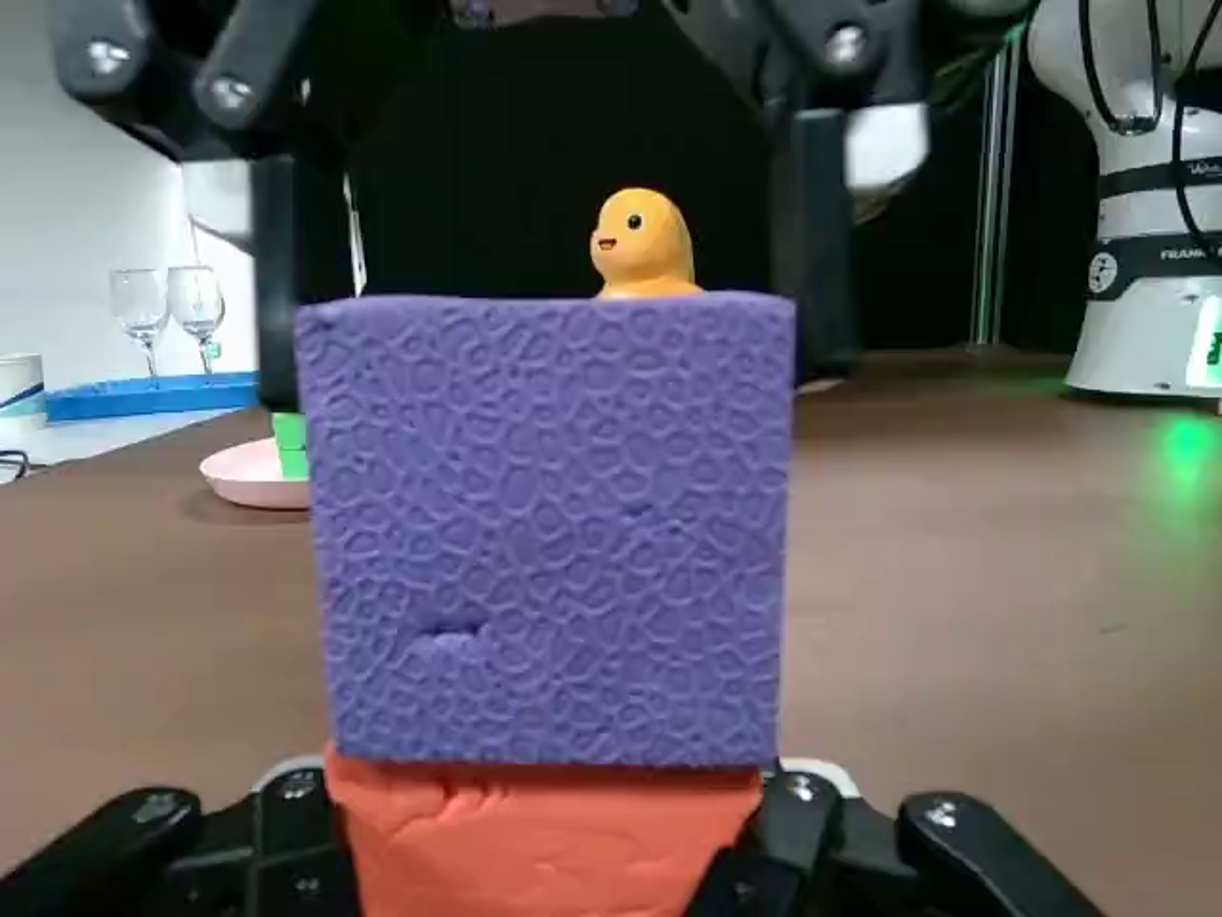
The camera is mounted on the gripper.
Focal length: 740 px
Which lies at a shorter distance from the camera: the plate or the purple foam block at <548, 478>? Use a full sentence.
For the plate versus the purple foam block at <548, 478>, closer to the camera is the purple foam block.
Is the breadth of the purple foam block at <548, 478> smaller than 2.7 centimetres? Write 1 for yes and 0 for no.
0
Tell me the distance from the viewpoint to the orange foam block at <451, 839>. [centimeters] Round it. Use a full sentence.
The camera's distance to the orange foam block at <451, 839> comes out to 10 centimetres.
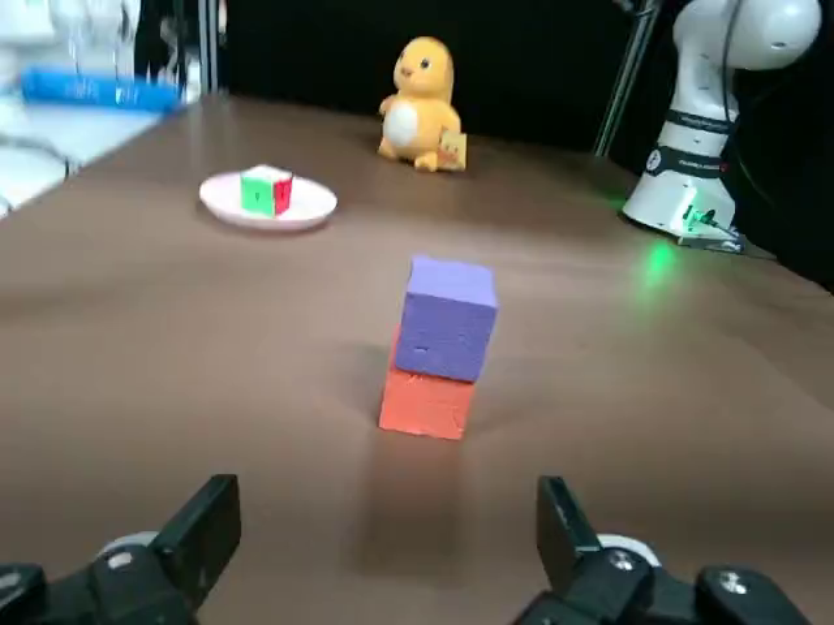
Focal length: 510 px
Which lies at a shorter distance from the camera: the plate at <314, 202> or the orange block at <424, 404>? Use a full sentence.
For the plate at <314, 202> versus the orange block at <424, 404>, closer to the camera is the orange block.
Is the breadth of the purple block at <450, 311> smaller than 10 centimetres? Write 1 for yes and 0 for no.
1
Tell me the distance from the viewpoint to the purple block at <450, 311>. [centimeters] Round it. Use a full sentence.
The camera's distance to the purple block at <450, 311> comes out to 33 centimetres.
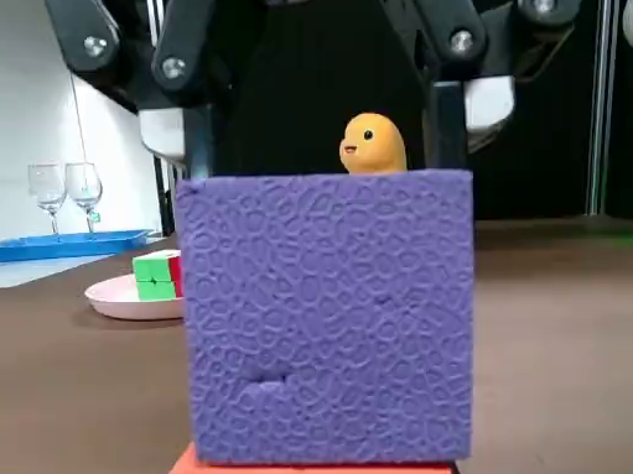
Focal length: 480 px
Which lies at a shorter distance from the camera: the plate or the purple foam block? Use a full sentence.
For the plate versus the purple foam block, closer to the camera is the purple foam block.
